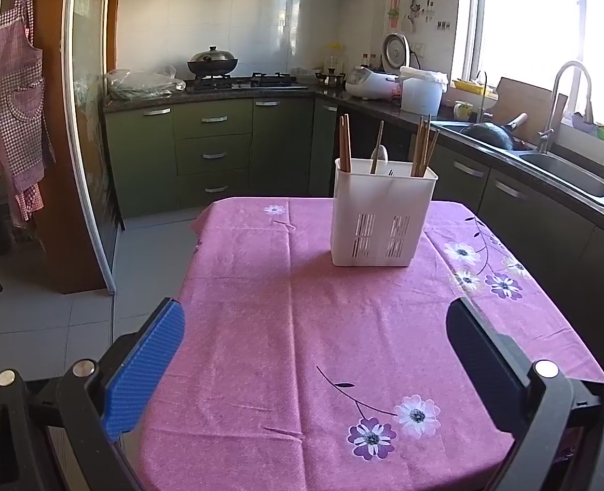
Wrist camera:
> Estimate depth: the white utensil holder seen at (383, 218). Reply in plain English.
The white utensil holder seen at (383, 218) appears at a camera distance of 0.447 m.
> What's the depth of the point at (332, 141) in this frame? Reply in plain English.
Looking through the camera, the point at (332, 141) is about 1.762 m away.
> Find the distance between the bench seen at (265, 314) and the camera. Reply in plain English.
The bench seen at (265, 314) lies at roughly 0.406 m from the camera.
> Between the point at (306, 212) and the pale spoon seen at (380, 157), what's closest to the camera? Reply in plain English.
Comparing the point at (306, 212) with the pale spoon seen at (380, 157), the nearer to the camera is the pale spoon seen at (380, 157).
> Can you estimate how far the white utensil holder seen at (383, 218) is from the pale spoon seen at (380, 157)? Reply in plain English.
The 3D distance between the pale spoon seen at (380, 157) and the white utensil holder seen at (383, 218) comes to 0.094 m.
> What distance is there between the bench seen at (265, 314) and the point at (332, 141)? Reply in plain English.
Between the bench seen at (265, 314) and the point at (332, 141), the distance is 1.535 m.
